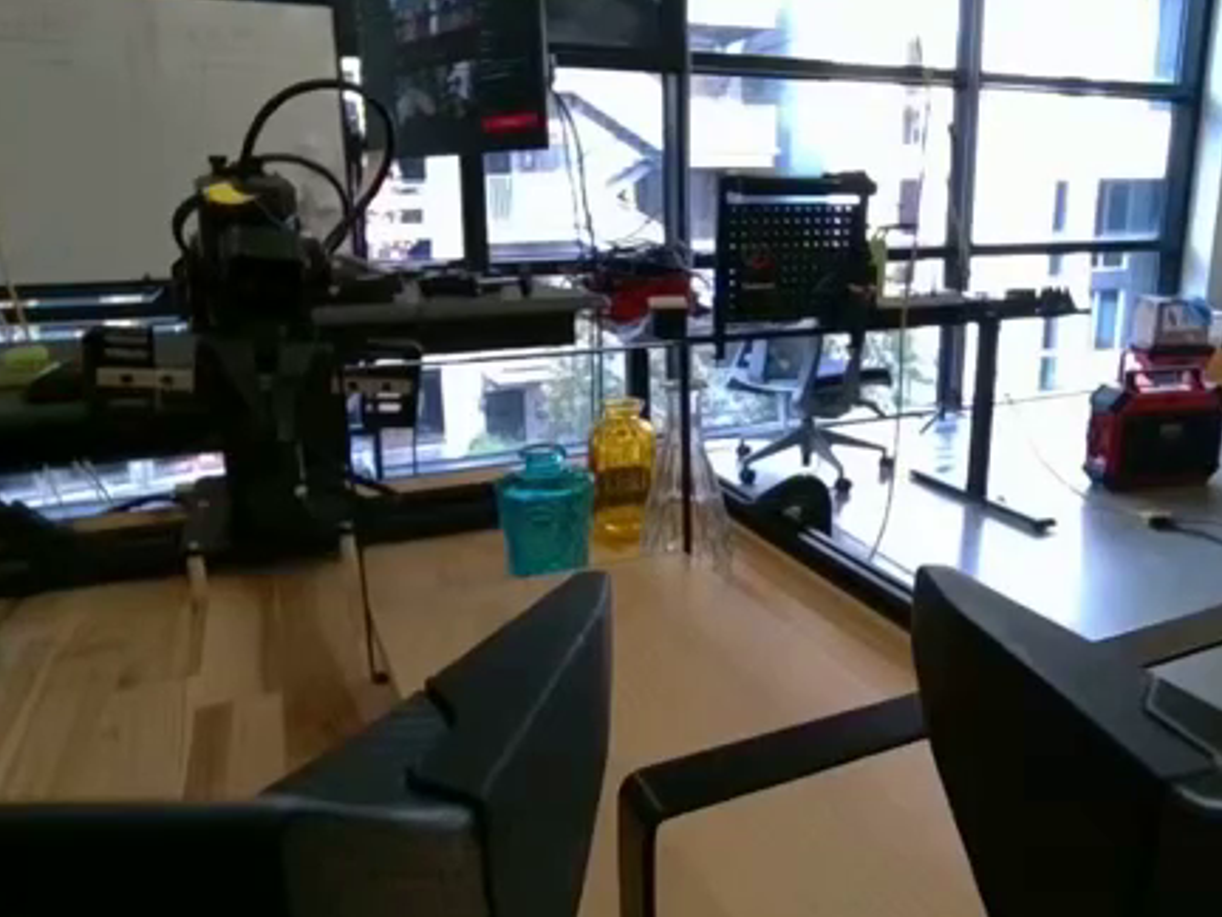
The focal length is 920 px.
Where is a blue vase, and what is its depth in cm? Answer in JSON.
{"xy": [544, 493], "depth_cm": 63.5}
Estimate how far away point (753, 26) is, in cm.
362.1
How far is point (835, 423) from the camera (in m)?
3.67
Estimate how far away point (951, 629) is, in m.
0.09
